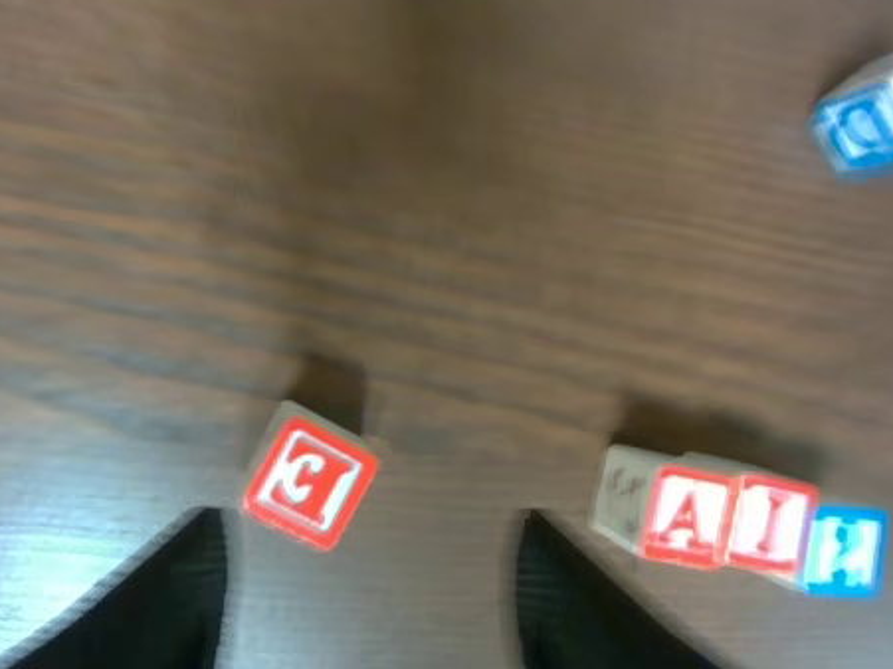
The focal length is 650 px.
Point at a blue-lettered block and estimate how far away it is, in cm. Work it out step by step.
Position in the image: (850, 529)
Edge pixels: (840, 596), (850, 507)
Span in pixels = √((850 - 840)² + (596 - 507)²) = 90 px
Actual span ≈ 3.0 cm
Depth = focal length · actual span / span in pixels = 650 · 3.0 / 90 = 21.7 cm
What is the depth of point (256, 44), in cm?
20.6
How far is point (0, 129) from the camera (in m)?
0.19
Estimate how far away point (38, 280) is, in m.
0.19
